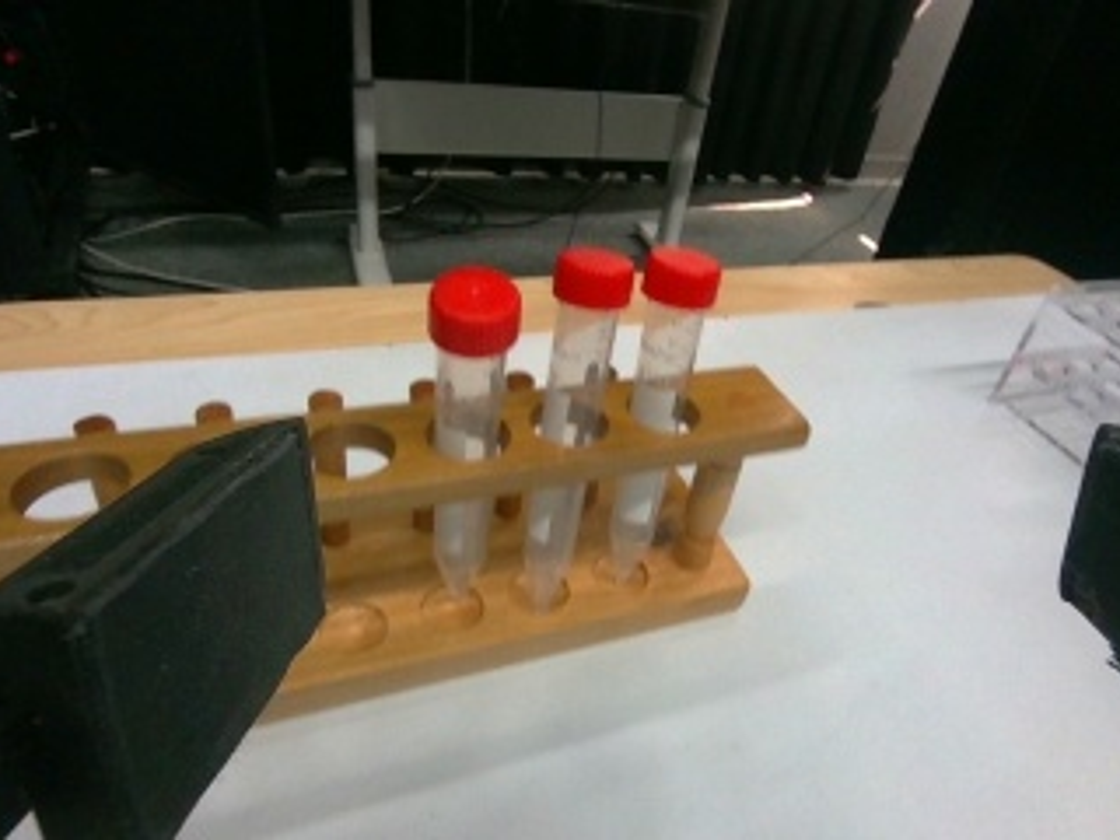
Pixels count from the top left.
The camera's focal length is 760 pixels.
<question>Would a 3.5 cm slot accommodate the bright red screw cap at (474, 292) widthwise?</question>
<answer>Yes</answer>
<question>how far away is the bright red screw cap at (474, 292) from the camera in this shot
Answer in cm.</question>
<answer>17.2</answer>
